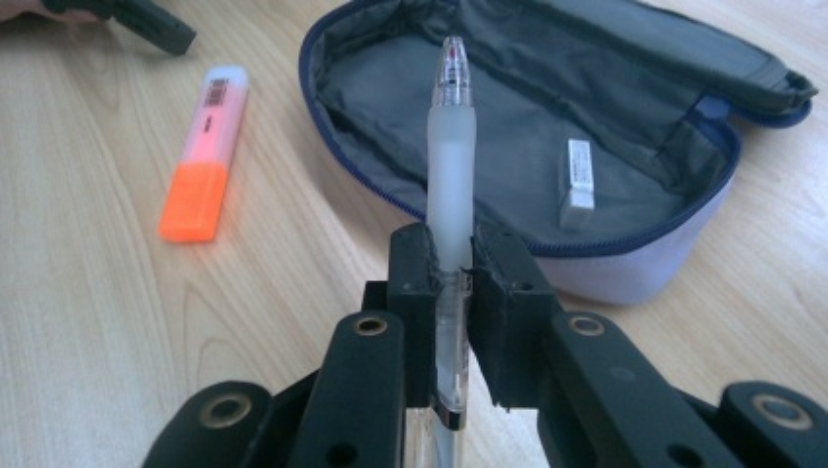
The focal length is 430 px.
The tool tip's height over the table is 80 mm.
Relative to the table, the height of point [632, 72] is 34 mm.
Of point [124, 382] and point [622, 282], point [622, 282] is higher.
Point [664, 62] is 44 mm above the table.
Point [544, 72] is 15 mm above the table.
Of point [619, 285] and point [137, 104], point [619, 285] is higher.
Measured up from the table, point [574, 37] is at 35 mm.
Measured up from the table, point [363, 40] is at 15 mm.
